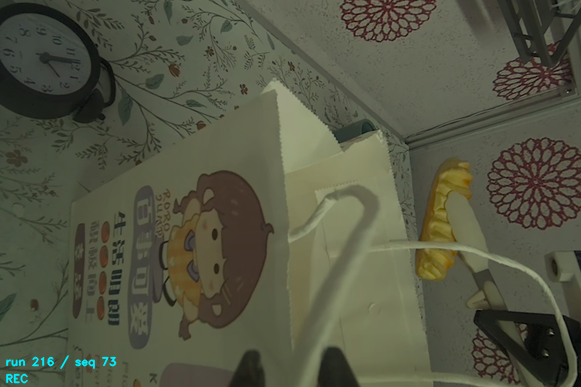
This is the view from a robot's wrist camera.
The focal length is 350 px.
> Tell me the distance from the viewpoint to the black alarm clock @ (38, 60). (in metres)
0.306
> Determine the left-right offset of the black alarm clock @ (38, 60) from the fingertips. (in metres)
left 0.223
